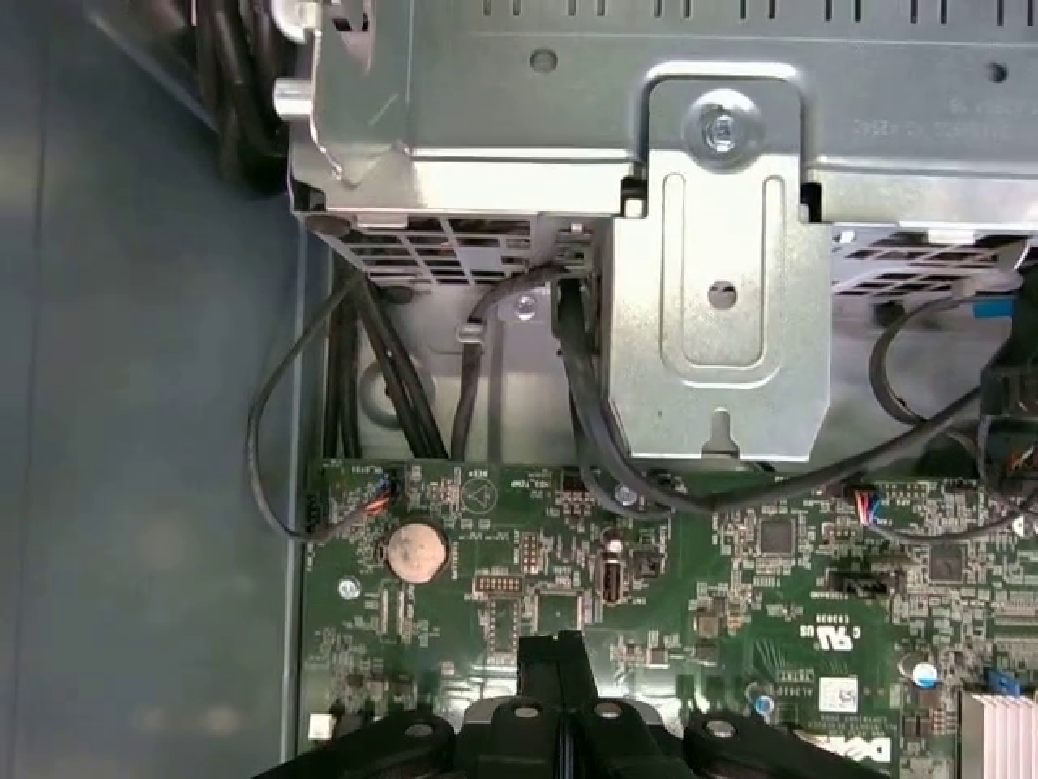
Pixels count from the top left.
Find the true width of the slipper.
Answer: can't see any slipper
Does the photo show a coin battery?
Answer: yes
